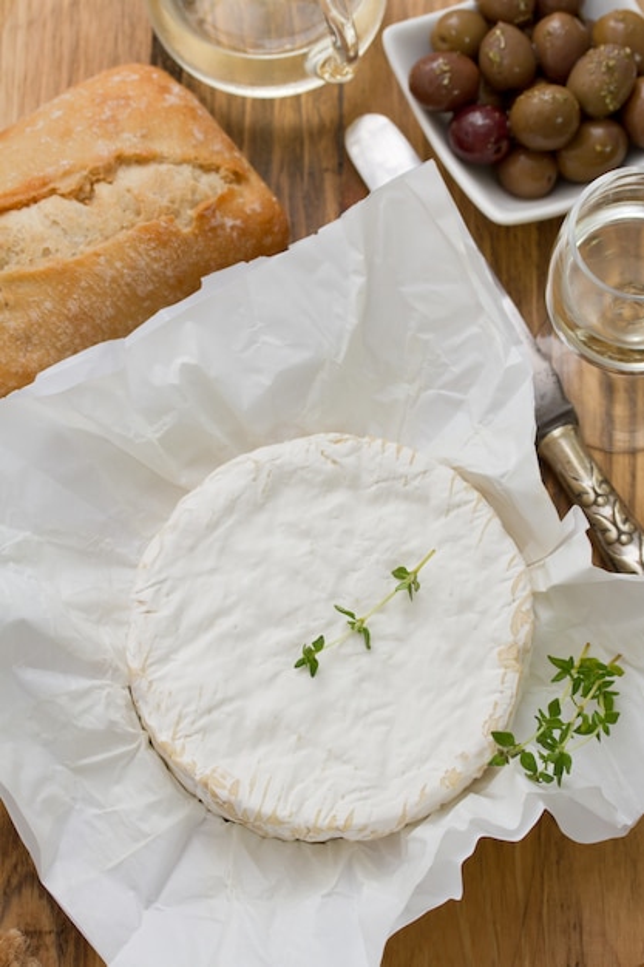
Query: I'd like the distance from the camera to the thyme sprig on paper at column 566, row 719. (in cm) Round it.
Result: 55 cm
Query: I'd like the distance from the camera to the round camembert cheese. (in cm) Round it.
Result: 55 cm
Query: I'd like the distance from the camera to the brown olive at column 603, row 79. (in cm) Round it.
Result: 58 cm
Query: Tell me the width of the round camembert cheese in the real world. (in cm) Round it.
Result: 11 cm
Query: Does the brown olive at column 603, row 79 surpass 0.7 cm in width? True or false?
Result: true
